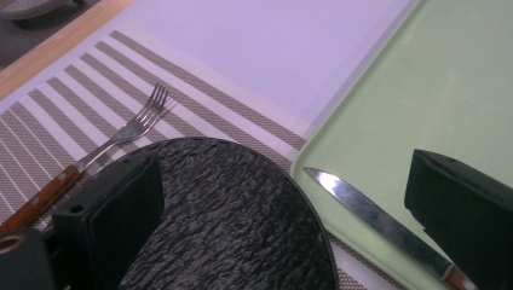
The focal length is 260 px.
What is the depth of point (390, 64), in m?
0.239
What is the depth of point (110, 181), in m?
0.070
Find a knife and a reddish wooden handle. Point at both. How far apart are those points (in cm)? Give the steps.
Knife: pixel (350, 196), depth ≈ 18.7 cm
Reddish wooden handle: pixel (23, 218), depth ≈ 20.8 cm
Gap across the image ≈ 25.4 cm
Depth gap = 20.8 − 18.7 = 2.1 cm
Distance = √(gap across the image² + depth gap²) = √(25.4² + 2.1²) = 25.5 cm
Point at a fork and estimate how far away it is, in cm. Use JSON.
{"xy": [138, 126], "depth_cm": 25.1}
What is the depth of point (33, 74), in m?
0.334
